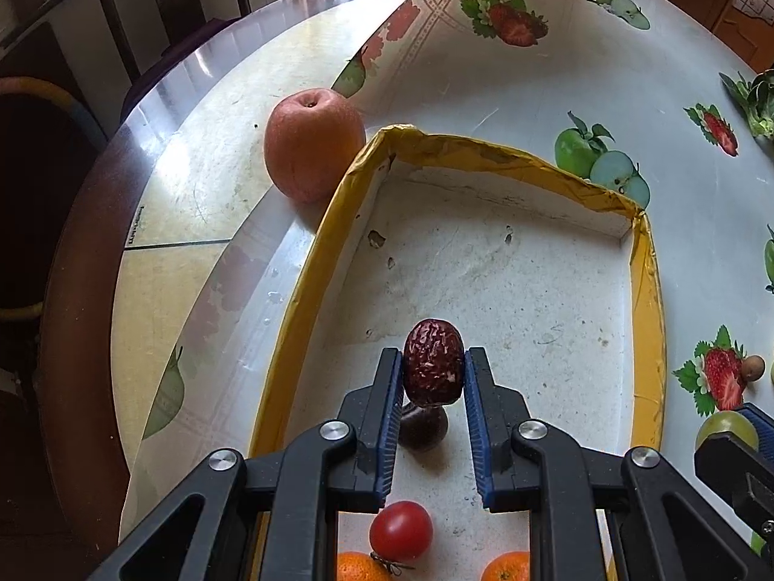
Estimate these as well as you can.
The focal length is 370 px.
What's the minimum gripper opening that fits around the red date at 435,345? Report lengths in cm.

1.9cm

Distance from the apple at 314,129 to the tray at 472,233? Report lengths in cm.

11.7cm

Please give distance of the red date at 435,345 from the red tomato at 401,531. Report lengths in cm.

9.6cm

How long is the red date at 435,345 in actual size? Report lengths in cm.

2.9cm

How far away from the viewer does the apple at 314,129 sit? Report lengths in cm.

19.7cm

